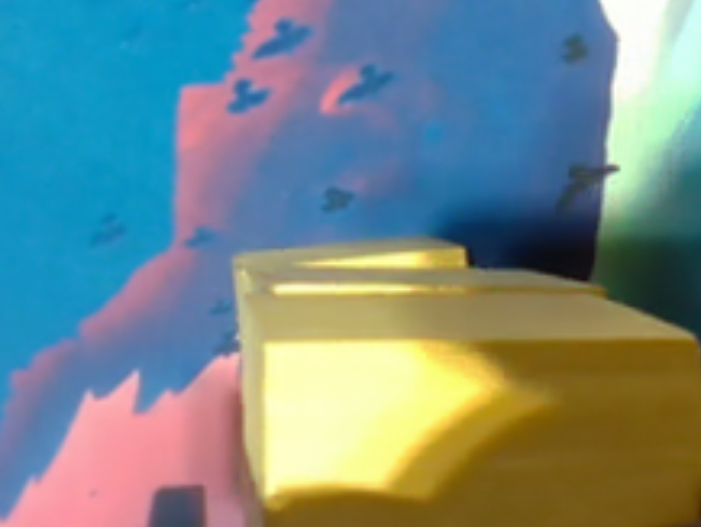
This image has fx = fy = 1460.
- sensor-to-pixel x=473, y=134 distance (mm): 432
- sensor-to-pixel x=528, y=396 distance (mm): 200
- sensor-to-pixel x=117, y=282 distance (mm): 421
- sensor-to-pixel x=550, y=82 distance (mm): 434
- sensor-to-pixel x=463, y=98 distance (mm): 431
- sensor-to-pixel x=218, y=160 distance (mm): 422
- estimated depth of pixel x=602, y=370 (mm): 201
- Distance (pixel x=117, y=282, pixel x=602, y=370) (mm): 242
